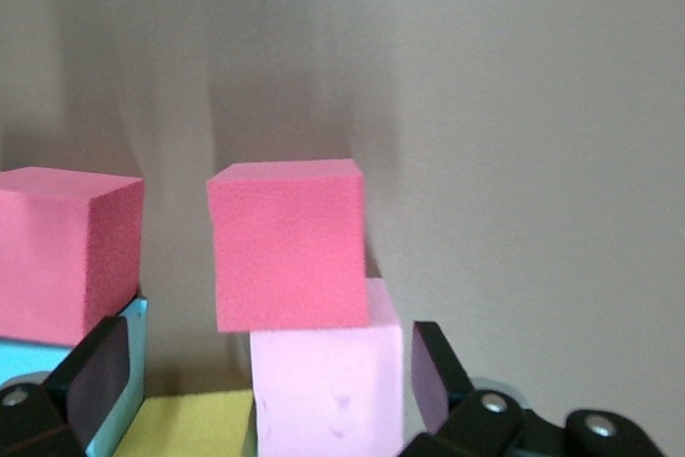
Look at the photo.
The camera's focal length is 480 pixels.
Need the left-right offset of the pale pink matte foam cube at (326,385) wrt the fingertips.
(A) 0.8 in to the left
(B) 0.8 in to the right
(B) 0.8 in to the right
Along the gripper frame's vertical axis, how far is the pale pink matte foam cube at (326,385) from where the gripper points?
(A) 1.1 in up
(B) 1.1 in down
(B) 1.1 in down
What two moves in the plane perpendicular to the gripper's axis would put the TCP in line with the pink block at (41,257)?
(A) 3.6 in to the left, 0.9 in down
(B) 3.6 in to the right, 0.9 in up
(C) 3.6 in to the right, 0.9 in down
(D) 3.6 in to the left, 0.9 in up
(D) 3.6 in to the left, 0.9 in up
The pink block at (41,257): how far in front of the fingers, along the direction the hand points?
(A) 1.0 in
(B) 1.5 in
(A) 1.0 in
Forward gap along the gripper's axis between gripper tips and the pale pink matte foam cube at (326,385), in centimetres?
2.3 cm
